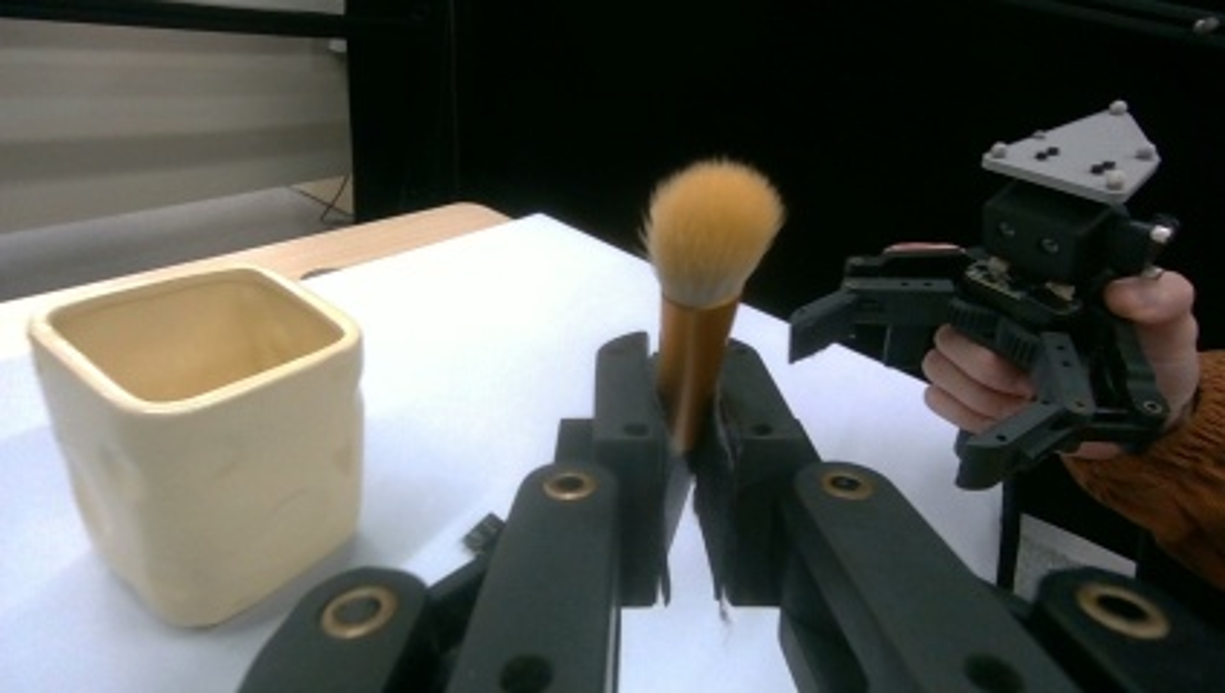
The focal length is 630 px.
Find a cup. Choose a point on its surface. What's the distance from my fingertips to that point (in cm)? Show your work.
Where the fingertips would meet: at (671, 382), depth ≈ 11.2 cm
Cup: at (197, 368), depth ≈ 26.0 cm
Ahead = object depth - fingertip depth = 26.0 - 11.2 = 14.8 cm
Right of the fingertips ≈ -18.4 cm
Down from the fingertips ≈ 0.3 cm
Straight-line distance = √(ahead² + right² + down²) = √(14.8² + (-18.4)² + 0.3²) = 23.6 cm
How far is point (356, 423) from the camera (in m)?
0.247
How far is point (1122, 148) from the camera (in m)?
0.237
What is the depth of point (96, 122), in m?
1.232
